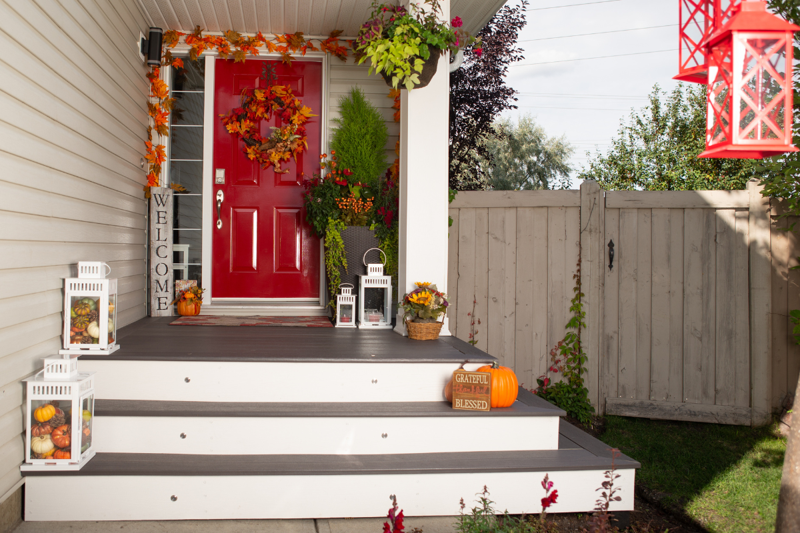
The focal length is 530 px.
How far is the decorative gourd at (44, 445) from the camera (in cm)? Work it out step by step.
Endpoints: (30, 444), (54, 444)
Physical size ≈ 8.7 cm
Size in pixels = 54 - 30 = 24 px
Distance from the camera = focal length * physical size / size in pixels = 530 * 8.7 / 24 = 192.1 cm
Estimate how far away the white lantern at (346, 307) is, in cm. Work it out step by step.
Endpoints: (346, 283), (345, 326)
Physical size ≈ 28.4 cm
Size in pixels = sqrt((346 - 345)^2 + (326 - 283)^2) = 43 px
Distance from the camera = focal length * physical size / size in pixels = 530 * 28.4 / 43 = 350.0 cm
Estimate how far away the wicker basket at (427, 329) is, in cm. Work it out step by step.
Endpoints: (406, 322), (443, 323)
Physical size ≈ 21.1 cm
Size in pixels = sqrt((443 - 406)^2 + (323 - 322)^2) = 37 px
Distance from the camera = focal length * physical size / size in pixels = 530 * 21.1 / 37 = 302.2 cm
